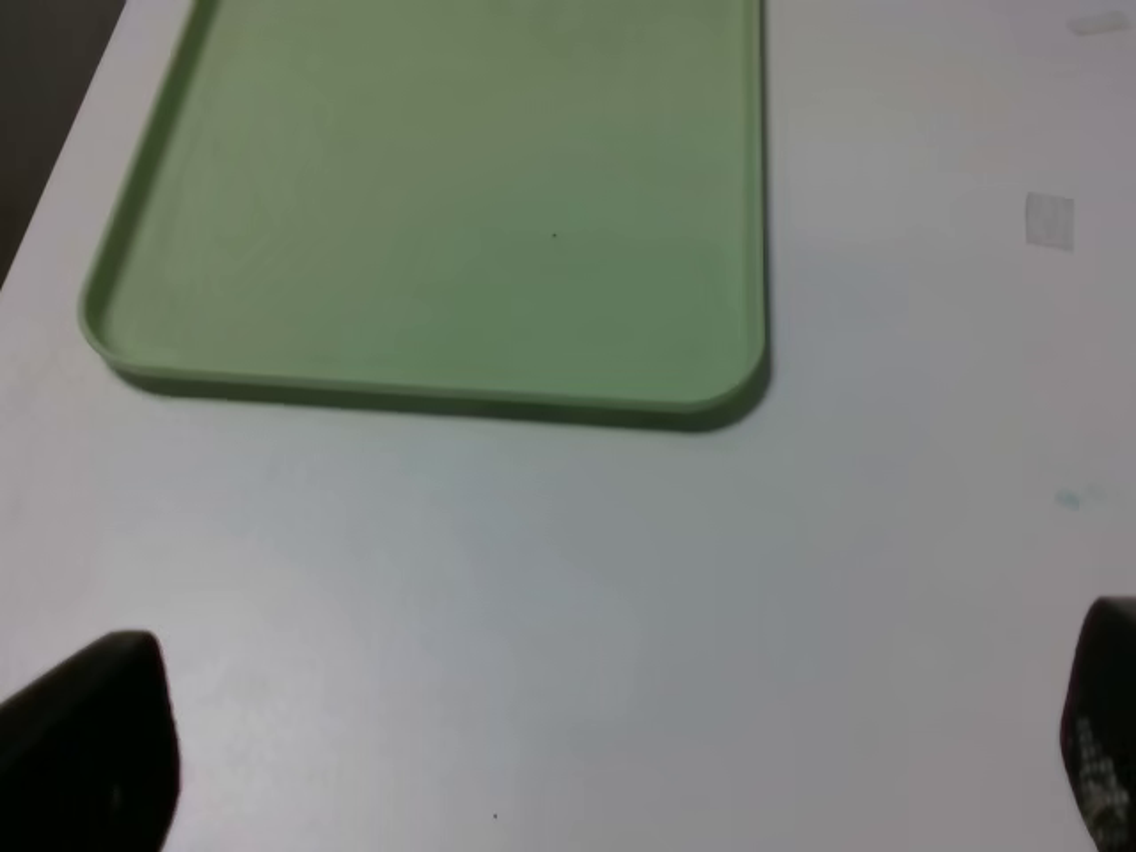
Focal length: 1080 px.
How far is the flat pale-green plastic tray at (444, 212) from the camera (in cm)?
45.8
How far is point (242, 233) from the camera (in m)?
0.463
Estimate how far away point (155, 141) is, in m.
0.485
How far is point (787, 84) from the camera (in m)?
0.516
